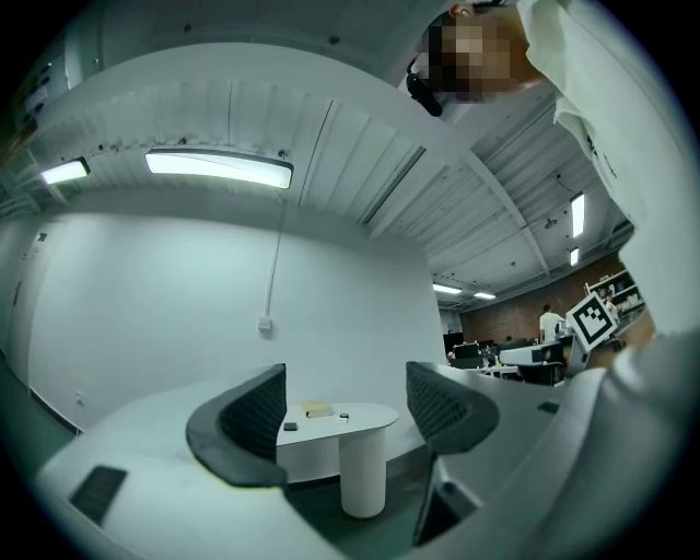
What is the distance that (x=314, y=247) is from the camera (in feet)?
5.444

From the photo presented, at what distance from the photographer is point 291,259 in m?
1.500

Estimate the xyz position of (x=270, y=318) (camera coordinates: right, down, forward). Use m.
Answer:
(-0.616, 0.287, 1.189)

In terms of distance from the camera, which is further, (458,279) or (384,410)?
(458,279)

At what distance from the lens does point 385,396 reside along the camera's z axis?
52.31 inches

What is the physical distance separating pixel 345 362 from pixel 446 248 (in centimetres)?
258.5

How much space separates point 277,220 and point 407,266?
1.706 m

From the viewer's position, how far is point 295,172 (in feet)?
4.607

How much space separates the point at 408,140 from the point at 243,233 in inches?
68.01

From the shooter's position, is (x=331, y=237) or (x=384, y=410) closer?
(x=384, y=410)

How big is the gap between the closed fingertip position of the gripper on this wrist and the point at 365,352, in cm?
146.0

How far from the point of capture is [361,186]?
1.603m

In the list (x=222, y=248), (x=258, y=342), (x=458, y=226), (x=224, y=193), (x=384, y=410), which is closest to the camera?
(x=384, y=410)

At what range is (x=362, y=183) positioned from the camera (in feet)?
5.136

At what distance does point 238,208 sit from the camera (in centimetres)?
146.8

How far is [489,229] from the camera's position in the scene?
7.038 ft

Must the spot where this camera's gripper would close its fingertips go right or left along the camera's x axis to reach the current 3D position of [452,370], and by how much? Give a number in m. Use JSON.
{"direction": "right", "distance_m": 0.043}

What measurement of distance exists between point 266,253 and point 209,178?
112.9 centimetres

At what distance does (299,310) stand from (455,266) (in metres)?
3.434

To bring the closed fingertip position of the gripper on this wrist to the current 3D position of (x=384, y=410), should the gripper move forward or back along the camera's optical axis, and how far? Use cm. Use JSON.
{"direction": "forward", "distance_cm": 80.0}

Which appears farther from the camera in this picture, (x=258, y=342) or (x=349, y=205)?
(x=349, y=205)

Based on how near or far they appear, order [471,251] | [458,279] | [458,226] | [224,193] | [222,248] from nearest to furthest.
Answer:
[222,248]
[224,193]
[458,226]
[471,251]
[458,279]

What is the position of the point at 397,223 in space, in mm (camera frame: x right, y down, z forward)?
(655, -807, 2160)

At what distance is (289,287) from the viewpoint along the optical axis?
1.389 m

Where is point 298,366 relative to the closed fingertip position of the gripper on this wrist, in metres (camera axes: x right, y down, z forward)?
(-0.411, 0.606, 1.051)

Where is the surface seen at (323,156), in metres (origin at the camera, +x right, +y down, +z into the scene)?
(-0.246, -1.143, 1.283)

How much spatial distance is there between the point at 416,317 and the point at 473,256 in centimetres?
222.7
